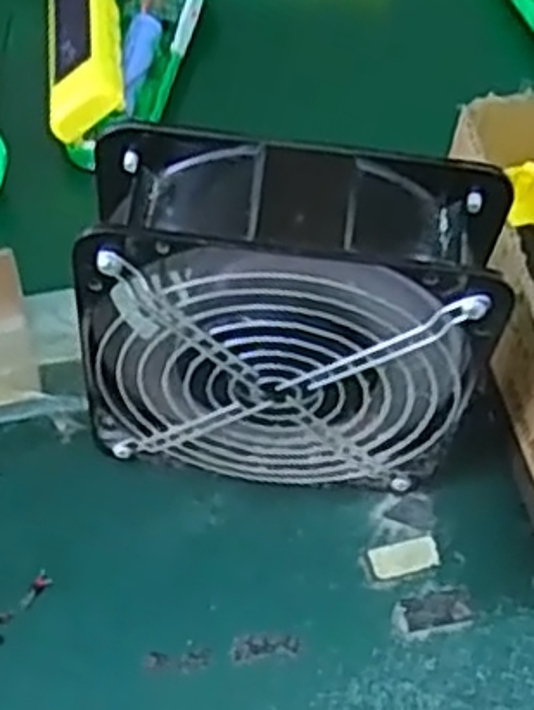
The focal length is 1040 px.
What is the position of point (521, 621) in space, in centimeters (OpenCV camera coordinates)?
(11.0, 11.4, 44.1)

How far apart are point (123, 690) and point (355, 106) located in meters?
0.553

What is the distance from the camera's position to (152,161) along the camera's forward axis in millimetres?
392

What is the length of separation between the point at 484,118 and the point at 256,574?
23.1 centimetres

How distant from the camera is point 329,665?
1.381 feet

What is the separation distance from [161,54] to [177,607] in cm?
32.2

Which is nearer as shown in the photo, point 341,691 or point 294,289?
point 294,289

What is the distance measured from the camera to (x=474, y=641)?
0.433 meters

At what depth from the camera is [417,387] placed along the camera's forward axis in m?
0.396

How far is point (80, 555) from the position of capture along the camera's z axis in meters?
0.441

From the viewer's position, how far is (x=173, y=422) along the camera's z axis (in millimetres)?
427

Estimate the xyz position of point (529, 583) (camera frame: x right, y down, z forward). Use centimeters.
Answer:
(11.5, 10.0, 45.2)

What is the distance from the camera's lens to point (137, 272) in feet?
1.204

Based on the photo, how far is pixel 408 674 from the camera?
42.2cm

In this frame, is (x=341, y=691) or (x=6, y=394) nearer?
(x=341, y=691)

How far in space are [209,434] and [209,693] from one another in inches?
4.23

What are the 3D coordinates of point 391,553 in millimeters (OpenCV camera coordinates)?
(55, 87, 453)

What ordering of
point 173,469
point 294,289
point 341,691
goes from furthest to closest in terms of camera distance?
point 173,469
point 341,691
point 294,289

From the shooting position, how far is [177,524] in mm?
455

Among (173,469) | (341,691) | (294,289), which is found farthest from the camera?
(173,469)

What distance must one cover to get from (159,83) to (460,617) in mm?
338

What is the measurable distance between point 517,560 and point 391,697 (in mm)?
88
